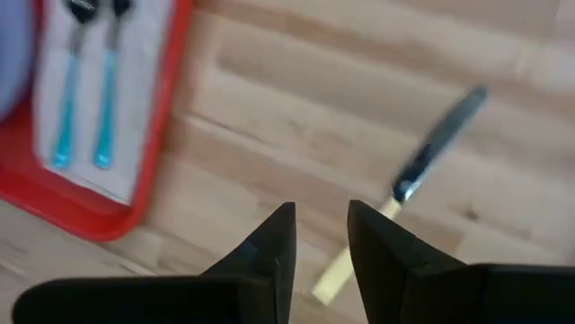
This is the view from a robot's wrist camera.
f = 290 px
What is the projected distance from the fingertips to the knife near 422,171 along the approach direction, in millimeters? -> 125 mm
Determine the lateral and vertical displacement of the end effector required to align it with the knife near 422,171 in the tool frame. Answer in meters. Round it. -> 0.09 m to the right / 0.04 m down
